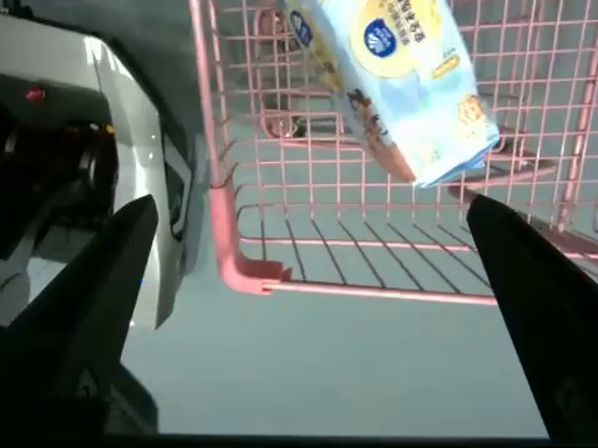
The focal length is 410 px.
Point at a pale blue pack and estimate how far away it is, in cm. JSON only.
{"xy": [384, 45], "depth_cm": 25.9}
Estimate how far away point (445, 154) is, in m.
0.278
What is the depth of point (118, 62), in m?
0.716
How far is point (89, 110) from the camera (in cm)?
79.9
